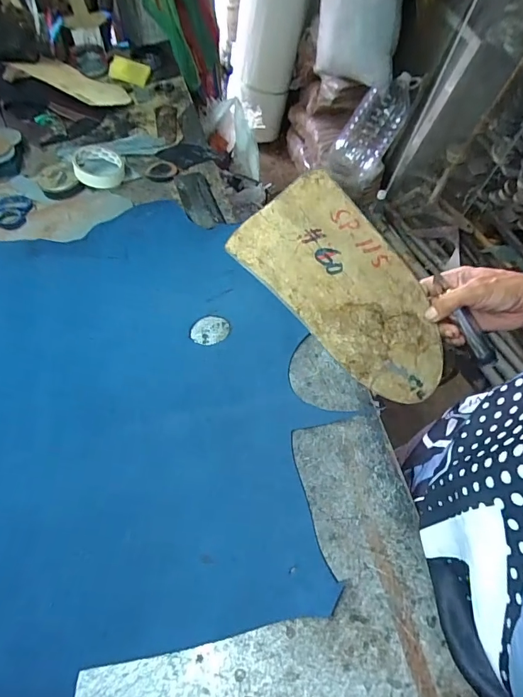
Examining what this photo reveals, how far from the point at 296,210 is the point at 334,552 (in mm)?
373

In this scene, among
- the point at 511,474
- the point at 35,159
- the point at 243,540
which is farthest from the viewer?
the point at 35,159

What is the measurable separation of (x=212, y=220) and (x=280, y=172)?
1643 millimetres

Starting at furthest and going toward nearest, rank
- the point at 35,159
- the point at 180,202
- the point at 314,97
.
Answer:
the point at 314,97, the point at 35,159, the point at 180,202

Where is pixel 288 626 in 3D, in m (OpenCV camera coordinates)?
(0.026, 0.268, 0.399)

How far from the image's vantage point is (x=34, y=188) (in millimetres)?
728

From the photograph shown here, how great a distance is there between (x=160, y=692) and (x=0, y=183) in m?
0.824

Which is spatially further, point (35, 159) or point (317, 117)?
point (317, 117)

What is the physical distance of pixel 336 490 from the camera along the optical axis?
458 mm

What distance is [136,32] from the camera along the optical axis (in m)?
1.169

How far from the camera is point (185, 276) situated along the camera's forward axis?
606 millimetres

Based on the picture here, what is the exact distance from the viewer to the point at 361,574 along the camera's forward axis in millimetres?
418

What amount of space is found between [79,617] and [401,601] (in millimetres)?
315

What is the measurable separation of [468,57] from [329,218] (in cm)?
140.2

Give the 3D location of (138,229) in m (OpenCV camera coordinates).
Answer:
(-0.194, -0.188, 0.653)

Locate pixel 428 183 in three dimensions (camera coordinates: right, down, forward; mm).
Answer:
(684, -676, 1698)

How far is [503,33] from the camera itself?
133.2cm

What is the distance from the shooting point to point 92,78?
95.1 centimetres

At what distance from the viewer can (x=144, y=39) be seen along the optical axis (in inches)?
44.67

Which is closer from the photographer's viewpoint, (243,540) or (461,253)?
(243,540)

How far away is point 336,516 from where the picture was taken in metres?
0.446

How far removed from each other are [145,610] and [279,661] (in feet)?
0.450

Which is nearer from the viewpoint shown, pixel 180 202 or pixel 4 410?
pixel 4 410
